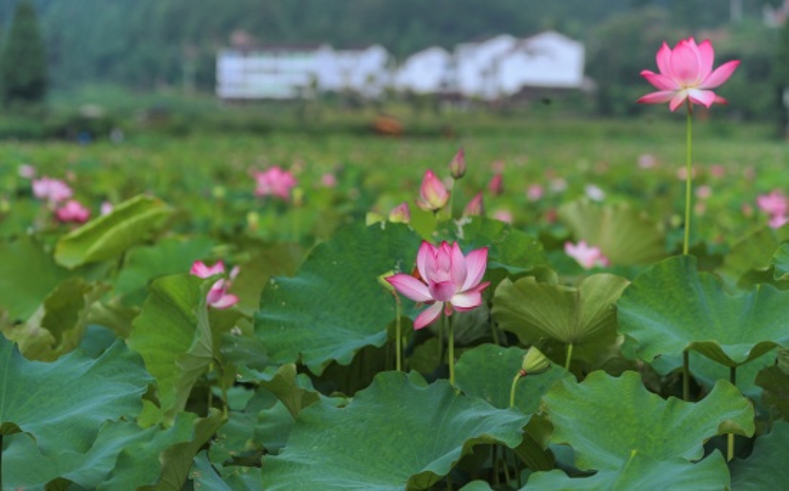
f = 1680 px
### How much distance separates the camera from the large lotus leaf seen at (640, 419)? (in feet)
around 11.3ft

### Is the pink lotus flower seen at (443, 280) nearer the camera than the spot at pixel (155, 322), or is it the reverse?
the pink lotus flower seen at (443, 280)

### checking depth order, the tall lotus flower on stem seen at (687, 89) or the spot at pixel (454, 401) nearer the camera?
the spot at pixel (454, 401)

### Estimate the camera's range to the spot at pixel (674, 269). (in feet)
around 12.7ft

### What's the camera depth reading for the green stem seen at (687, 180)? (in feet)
around 13.2ft

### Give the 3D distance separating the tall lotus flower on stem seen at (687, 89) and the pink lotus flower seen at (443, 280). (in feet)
around 2.8ft

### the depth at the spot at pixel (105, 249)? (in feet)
around 18.9ft

